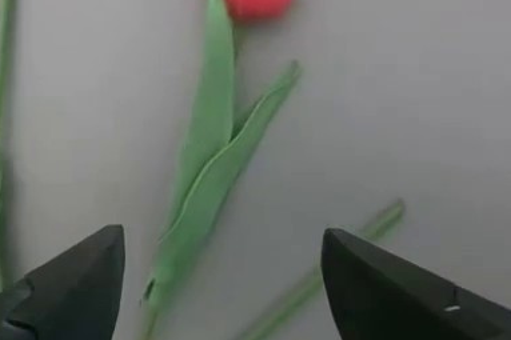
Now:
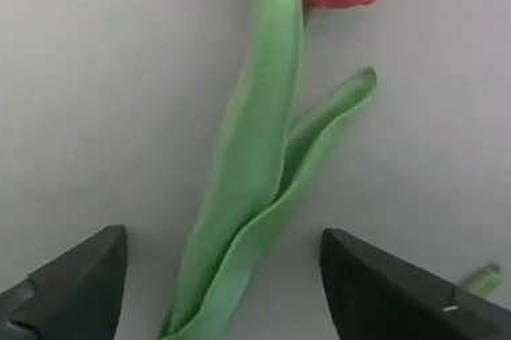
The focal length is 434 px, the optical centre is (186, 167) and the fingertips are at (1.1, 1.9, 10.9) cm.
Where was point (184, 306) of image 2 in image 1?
[172, 216]
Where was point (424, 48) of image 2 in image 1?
[331, 45]
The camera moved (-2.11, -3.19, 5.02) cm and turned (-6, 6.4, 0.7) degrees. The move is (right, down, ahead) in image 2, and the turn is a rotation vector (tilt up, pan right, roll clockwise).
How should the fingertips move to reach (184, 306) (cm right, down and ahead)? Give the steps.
Same point in image 1: (172, 216)
Lens distortion: small
With the camera's turn undone = (172, 216) rotated by (6, -6.4, -0.7) degrees = (124, 171)
Shift in y = 171 - 306 = -135 px
Pixels from centre = 171 - 167 = 4 px
Depth = (focal length · move down - pixels from centre · move ahead) / shift = (434 · (-3.19) - 4 · 5.02) / (-135) = (-1384.46 - 20.08) / (-135) = -1404.54 / (-135) = 10.4 cm
Right of the camera = (x - centre x) · depth / focal length = (184 - 186) · 10.4 / 434 = 0.0 cm
Down from the camera = (y - centre y) · depth / focal length = (306 - 167) · 10.4 / 434 = 3.3 cm
Offset = (right, down, depth) - fingertips = (0.0, 3.3, 10.4) - (1.1, 1.9, 10.9) = (-1.1, 1.4, -0.5) cm
Between the fingers? maybe
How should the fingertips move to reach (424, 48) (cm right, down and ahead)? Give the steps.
Same point in image 1: (331, 45)
Lens distortion: small
With the camera's turn undone = (331, 45) rotated by (6, -6.4, -0.7) degrees = (281, -3)
Shift in x = 281 - 424 = -143 px
Pixels from centre = 281 - 186 = 95 px
Depth = (focal length · move right - pixels from centre · move ahead) / shift = (434 · (-2.11) - 95 · 5.02) / (-143) = (-915.74 - 476.9) / (-143) = -1392.64 / (-143) = 9.7 cm
Right of the camera = (x - centre x) · depth / focal length = (424 - 186) · 9.7 / 434 = 5.3 cm
Down from the camera = (y - centre y) · depth / focal length = (48 - 167) · 9.7 / 434 = -2.7 cm
Offset = (right, down, depth) - fingertips = (5.3, -2.7, 9.7) - (1.1, 1.9, 10.9) = (4.2, -4.6, -1.2) cm
Between the fingers? no
